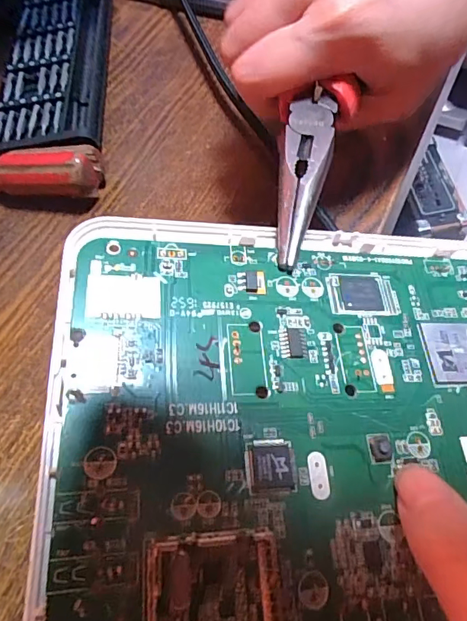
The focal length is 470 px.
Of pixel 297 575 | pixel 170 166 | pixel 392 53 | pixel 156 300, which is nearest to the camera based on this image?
pixel 297 575

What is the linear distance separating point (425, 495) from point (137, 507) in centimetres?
6.8

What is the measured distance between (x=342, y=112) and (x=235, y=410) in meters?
0.116

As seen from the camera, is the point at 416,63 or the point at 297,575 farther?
the point at 416,63

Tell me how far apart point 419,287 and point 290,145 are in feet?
0.215

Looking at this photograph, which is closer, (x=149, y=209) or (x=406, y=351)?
(x=406, y=351)

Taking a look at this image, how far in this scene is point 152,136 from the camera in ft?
0.848

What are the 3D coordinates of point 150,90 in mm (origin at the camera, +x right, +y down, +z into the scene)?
(-49, -132, 277)

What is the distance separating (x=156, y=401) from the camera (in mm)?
121

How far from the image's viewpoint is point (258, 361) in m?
0.132

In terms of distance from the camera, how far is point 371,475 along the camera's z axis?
0.125m

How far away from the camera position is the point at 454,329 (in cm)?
15.0

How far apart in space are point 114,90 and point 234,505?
255 mm

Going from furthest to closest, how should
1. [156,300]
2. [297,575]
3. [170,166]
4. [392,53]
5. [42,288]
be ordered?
[170,166] > [42,288] > [392,53] > [156,300] > [297,575]

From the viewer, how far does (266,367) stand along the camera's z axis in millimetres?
131

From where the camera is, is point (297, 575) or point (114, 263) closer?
point (297, 575)

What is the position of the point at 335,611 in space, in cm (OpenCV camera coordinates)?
(2.3, 6.7, 11.0)

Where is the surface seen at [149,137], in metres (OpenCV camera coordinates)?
(-0.046, -0.096, 0.259)

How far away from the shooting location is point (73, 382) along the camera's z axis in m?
0.118

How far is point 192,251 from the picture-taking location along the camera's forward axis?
143mm

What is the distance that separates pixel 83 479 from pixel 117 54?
281 mm

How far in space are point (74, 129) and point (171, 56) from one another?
86 mm

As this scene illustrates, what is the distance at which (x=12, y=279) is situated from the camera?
0.742 feet
